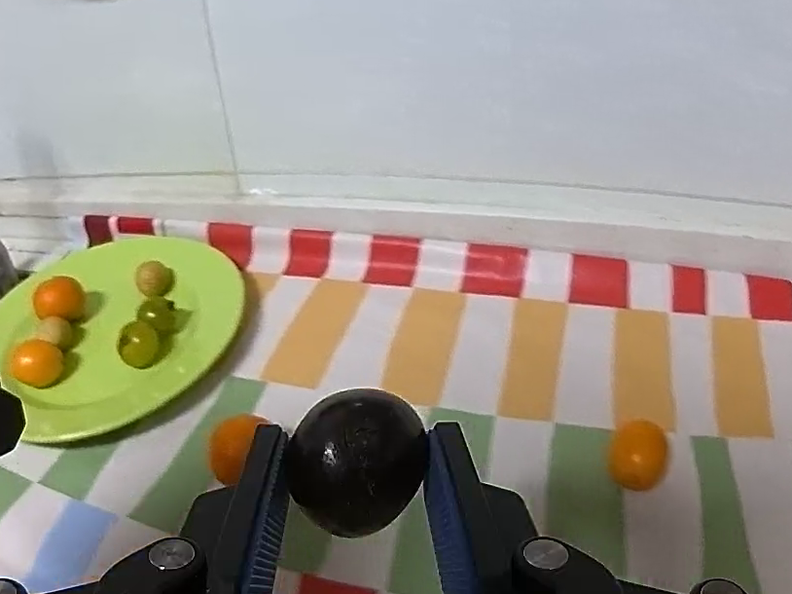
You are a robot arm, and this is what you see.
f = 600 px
Measured against the dark fruit @ <355, 460>, the lime green plate @ <101, 393> falls to the left in the image.
versus the dark fruit @ <355, 460>, the lime green plate @ <101, 393> in camera depth: farther
